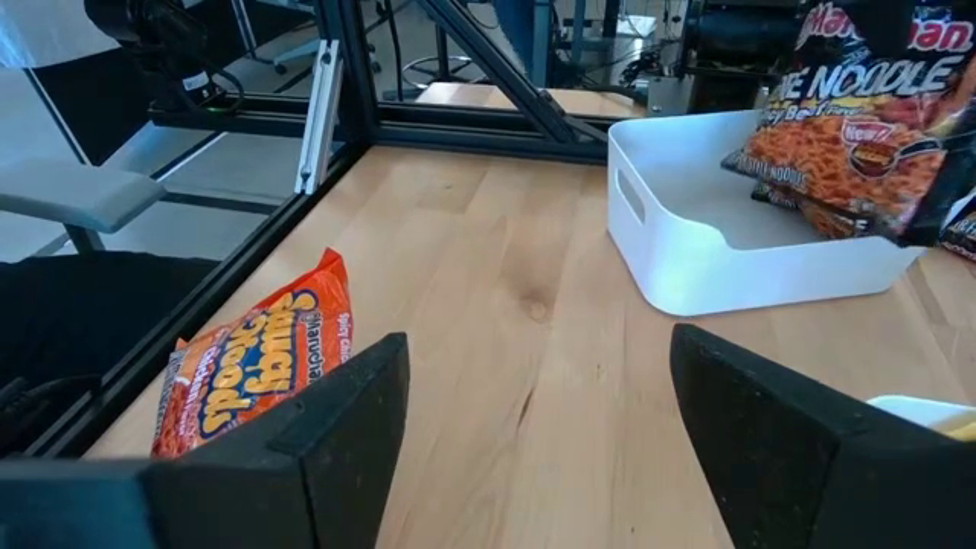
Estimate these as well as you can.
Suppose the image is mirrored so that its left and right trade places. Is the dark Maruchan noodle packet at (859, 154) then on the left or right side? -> Left.
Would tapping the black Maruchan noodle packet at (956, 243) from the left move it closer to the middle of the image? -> No.
